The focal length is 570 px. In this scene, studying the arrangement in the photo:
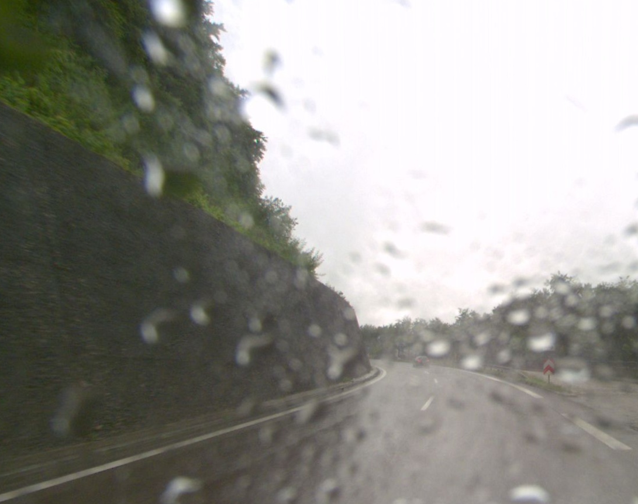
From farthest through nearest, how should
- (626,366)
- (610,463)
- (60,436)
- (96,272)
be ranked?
(626,366) → (96,272) → (60,436) → (610,463)

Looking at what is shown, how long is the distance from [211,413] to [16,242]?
20.3 ft

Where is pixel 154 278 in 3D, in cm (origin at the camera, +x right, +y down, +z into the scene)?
(-374, 77, 1570)

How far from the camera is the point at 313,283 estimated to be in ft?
111

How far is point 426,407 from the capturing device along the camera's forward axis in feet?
54.5

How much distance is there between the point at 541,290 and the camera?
2494 cm

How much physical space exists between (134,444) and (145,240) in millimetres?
6171

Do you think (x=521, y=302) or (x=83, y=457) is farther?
(x=521, y=302)

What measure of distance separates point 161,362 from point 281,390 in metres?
7.56

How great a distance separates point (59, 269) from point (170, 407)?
380cm

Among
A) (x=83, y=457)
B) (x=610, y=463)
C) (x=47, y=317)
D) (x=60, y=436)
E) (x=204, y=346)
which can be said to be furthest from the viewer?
(x=204, y=346)

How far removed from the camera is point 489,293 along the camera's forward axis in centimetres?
2592

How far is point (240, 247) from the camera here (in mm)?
22988

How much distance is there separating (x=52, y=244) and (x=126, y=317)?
2251 mm

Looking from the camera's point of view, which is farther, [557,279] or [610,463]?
[557,279]

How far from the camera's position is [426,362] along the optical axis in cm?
7120

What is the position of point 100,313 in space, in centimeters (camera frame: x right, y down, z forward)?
(-417, 135, 1322)

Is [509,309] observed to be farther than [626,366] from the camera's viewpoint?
No

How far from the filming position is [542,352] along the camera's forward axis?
966 inches

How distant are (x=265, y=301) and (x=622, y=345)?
1533 inches

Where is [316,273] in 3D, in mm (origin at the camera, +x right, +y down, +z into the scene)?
(146, 1354, 35168)

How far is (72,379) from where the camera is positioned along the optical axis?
1149cm

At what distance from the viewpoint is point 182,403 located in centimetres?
1456
